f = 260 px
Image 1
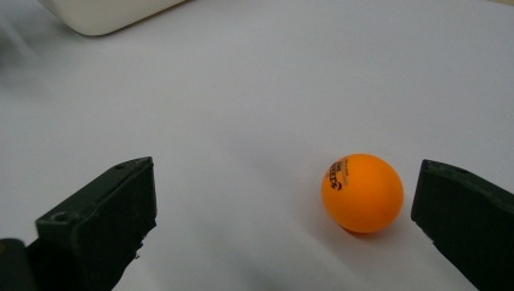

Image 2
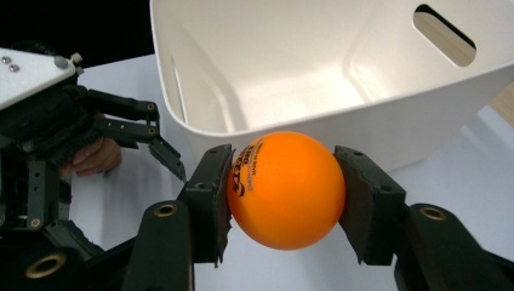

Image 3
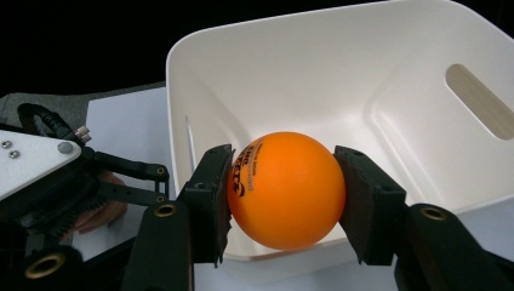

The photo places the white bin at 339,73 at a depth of 29.1 centimeters.
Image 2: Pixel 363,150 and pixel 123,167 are 25.2 centimeters apart.
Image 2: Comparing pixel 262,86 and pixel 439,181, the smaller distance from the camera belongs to pixel 439,181.
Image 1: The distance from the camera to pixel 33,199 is 16.8 centimeters.
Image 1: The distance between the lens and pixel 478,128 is 18.0 centimeters.
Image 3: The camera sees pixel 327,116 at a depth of 33.8 centimeters.
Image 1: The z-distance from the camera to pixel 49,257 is 4.6 centimeters.
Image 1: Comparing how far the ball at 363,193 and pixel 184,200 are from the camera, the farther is pixel 184,200.
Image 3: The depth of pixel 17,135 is 14.6 centimeters.
